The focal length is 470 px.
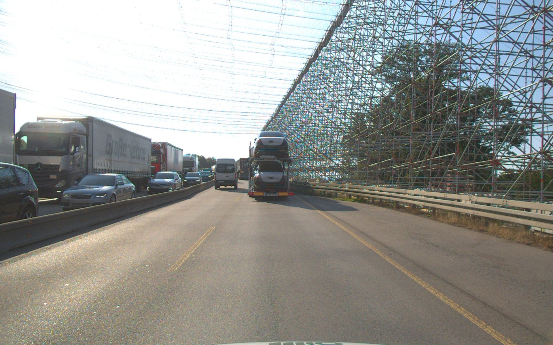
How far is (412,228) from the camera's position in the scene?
13.1m

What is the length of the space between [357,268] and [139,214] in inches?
442

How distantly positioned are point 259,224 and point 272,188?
13.3 meters

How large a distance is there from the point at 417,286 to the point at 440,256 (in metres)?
2.52

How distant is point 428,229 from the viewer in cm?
1272

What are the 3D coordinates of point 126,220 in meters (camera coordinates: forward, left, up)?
(14.80, 4.93, -1.53)

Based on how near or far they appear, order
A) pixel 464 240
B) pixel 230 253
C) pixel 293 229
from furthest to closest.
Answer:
pixel 293 229, pixel 464 240, pixel 230 253

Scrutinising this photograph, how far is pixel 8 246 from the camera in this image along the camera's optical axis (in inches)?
342

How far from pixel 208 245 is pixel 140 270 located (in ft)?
8.34

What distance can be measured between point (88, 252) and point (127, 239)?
1765 millimetres

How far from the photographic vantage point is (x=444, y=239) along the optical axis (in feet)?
36.2

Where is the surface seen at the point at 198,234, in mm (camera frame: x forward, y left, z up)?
(11507, 2055, -1521)

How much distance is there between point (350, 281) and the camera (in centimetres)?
664

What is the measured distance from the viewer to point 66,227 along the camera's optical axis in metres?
11.3

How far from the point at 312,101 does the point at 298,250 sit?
4943cm

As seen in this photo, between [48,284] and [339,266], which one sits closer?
[48,284]

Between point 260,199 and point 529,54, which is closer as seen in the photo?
point 529,54

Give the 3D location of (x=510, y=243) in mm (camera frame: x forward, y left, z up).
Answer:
(10312, -5095, -1572)

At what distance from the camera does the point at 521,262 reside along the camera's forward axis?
8159 millimetres

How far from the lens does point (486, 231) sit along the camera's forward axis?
1266 centimetres

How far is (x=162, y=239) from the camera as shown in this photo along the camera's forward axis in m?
10.5

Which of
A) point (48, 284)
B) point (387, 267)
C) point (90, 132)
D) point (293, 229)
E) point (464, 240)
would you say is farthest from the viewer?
point (90, 132)

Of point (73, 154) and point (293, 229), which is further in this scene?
point (73, 154)
